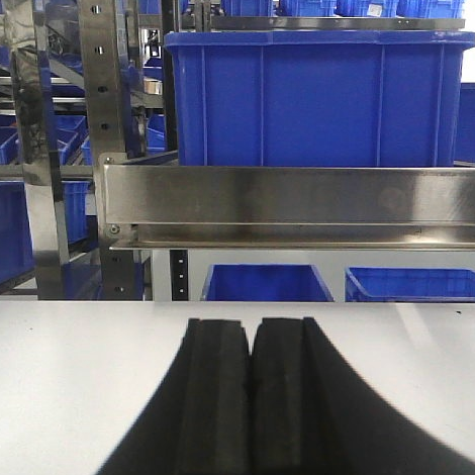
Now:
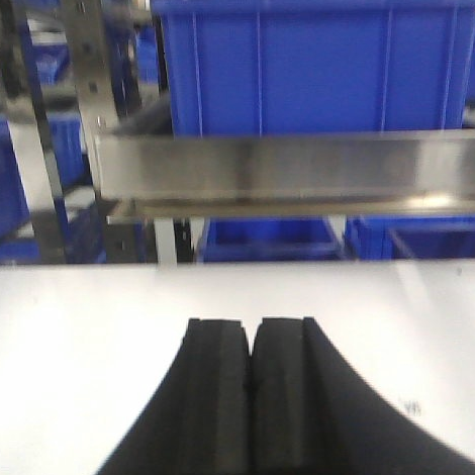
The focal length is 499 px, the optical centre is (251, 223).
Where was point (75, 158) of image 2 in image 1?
[79, 220]
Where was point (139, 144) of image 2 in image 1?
[146, 168]
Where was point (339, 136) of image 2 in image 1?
[336, 170]
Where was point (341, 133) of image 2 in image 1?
[338, 168]
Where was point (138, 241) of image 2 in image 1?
[137, 284]
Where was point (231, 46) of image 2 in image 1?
[236, 85]
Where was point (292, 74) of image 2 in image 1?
[292, 112]
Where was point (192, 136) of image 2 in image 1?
[196, 165]
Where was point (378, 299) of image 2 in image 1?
[378, 333]
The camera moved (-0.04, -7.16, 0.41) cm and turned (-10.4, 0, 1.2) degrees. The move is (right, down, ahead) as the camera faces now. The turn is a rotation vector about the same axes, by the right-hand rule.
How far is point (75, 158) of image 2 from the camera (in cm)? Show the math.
Match in image 1: (79, 220)
Lens distortion: small
Corrected for the turn = (79, 220) rotated by (10.4, 0, -1.2) degrees = (75, 132)
Disparity in y = 132 - 158 = -26 px
Pixels from centre = 132 - 223 = -91 px
Depth = (focal length * move down - pixels from centre * move ahead) / disparity = (499 * (-7.16) - (-91) * 0.41) / (-26) = (-3572.84 - (-37.31)) / (-26) = -3535.53 / (-26) = 136.0 cm
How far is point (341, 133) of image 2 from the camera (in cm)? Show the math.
Match in image 1: (338, 168)
Lens distortion: small
Corrected for the turn = (338, 168) rotated by (10.4, 0, -1.2) degrees = (339, 71)
Disparity in y = 71 - 133 = -62 px
Pixels from centre = 71 - 223 = -152 px
Depth = (focal length * move down - pixels from centre * move ahead) / disparity = (499 * (-7.16) - (-152) * 0.41) / (-62) = (-3572.84 - (-62.32)) / (-62) = -3510.52 / (-62) = 56.6 cm
